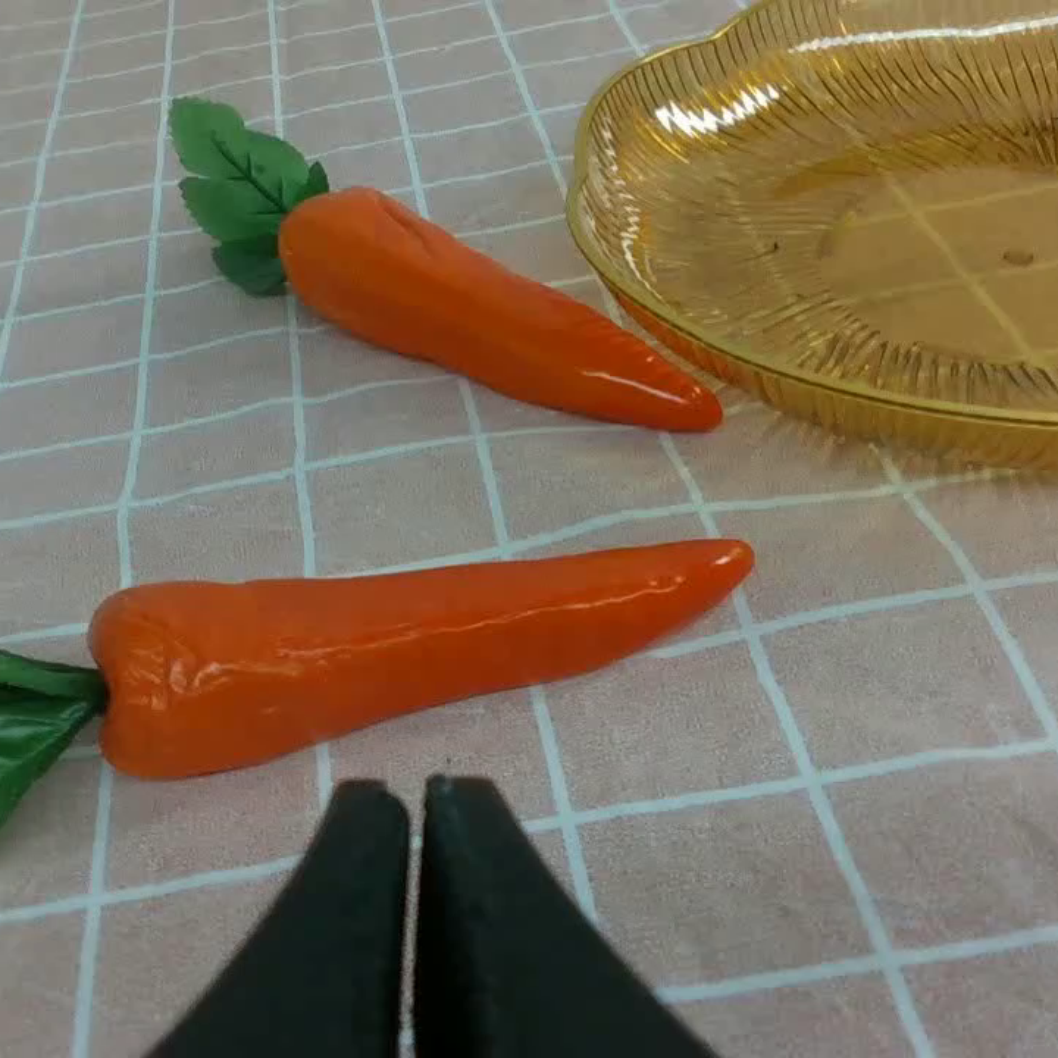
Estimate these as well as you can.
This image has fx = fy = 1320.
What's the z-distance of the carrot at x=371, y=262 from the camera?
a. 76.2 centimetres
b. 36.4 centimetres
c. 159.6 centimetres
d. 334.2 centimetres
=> b.
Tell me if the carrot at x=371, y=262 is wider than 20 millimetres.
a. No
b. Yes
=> b.
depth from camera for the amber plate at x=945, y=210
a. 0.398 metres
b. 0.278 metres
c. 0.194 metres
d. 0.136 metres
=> a.
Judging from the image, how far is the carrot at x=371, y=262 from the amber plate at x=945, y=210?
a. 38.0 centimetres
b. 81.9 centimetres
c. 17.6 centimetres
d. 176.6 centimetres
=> c.
